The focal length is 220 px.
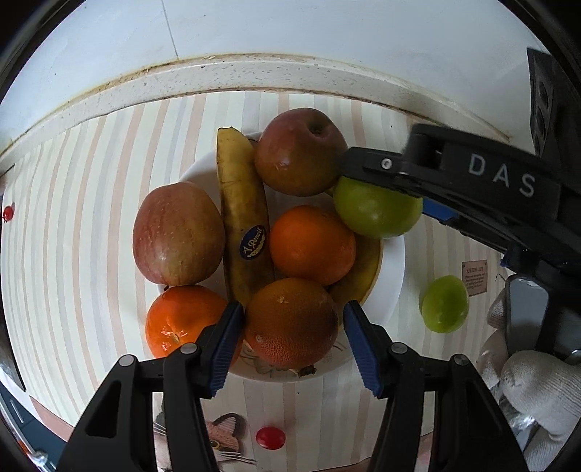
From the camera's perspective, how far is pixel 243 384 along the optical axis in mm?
180

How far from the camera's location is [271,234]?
151mm

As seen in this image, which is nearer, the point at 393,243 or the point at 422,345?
the point at 393,243

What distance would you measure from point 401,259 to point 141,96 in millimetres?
334

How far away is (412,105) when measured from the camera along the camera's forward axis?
8.64 inches

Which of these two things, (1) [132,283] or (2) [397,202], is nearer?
(2) [397,202]

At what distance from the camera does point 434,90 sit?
191 millimetres

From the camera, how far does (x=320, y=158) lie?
0.13 m

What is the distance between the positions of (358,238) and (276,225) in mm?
64

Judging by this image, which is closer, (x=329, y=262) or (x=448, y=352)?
(x=329, y=262)

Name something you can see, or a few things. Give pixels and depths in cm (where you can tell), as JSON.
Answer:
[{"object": "speckled ledge", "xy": [218, 76], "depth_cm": 17.8}, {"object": "browned banana", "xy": [243, 218], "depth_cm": 14.7}, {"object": "striped tablecloth", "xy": [73, 218]}, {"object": "white plate", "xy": [394, 254], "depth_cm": 18.1}]

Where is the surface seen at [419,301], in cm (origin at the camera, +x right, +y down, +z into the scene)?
(14.3, 6.1, 21.4)

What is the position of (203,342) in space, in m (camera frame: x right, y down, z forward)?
(-0.036, 0.039, 0.080)

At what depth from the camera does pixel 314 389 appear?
18.9 cm

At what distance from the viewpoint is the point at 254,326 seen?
4.17 inches

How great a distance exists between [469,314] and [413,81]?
1.040ft

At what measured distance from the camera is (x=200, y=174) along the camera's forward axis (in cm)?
16.0

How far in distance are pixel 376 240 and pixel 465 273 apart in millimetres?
183
